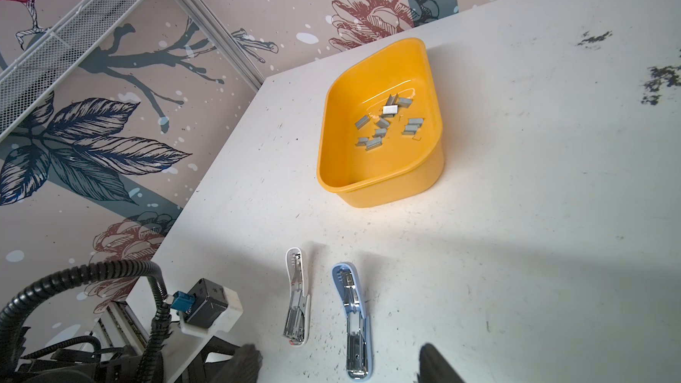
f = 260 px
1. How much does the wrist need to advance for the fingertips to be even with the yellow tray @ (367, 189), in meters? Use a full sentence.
The forward distance from the fingertips along the approach axis to the yellow tray @ (367, 189) is 0.221 meters.
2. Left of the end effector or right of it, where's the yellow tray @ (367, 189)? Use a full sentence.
Relative to the end effector, the yellow tray @ (367, 189) falls on the right.
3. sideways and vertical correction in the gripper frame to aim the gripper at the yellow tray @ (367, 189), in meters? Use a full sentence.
It's 0.039 meters to the right and 0.032 meters down in the gripper's frame.
